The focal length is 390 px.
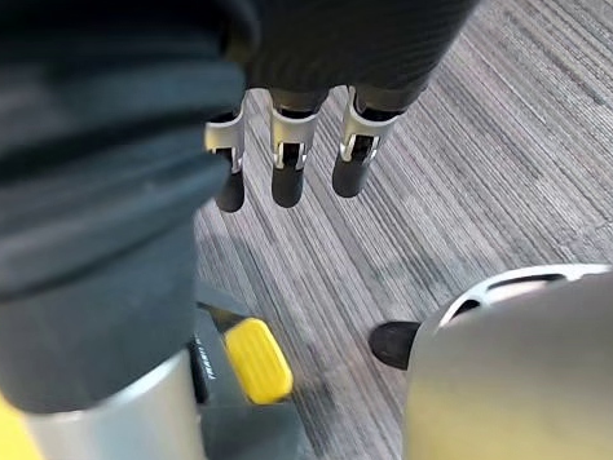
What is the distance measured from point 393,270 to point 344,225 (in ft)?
0.34

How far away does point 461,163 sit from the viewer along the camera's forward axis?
23.72 inches

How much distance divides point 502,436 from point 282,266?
1.667ft

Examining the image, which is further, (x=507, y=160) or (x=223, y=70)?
(x=507, y=160)

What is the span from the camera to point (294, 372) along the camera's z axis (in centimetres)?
59.6

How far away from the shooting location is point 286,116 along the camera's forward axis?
0.13m

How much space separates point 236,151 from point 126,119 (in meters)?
0.10

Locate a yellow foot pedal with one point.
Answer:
(256, 362)

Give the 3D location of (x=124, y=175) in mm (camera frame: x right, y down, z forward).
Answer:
(-24, -7, 48)

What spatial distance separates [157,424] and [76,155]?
45mm

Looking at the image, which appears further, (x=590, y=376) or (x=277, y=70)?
(x=590, y=376)

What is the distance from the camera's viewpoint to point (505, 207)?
0.57 meters

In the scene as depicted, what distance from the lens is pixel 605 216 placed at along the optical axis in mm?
536

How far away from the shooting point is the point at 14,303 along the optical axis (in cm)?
4.6

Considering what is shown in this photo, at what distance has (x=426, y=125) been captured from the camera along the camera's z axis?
63.4 centimetres

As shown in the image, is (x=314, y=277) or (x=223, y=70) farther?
(x=314, y=277)

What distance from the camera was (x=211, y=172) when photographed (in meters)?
0.06

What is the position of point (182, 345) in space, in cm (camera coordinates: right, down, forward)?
(-2.1, 2.0, 6.5)
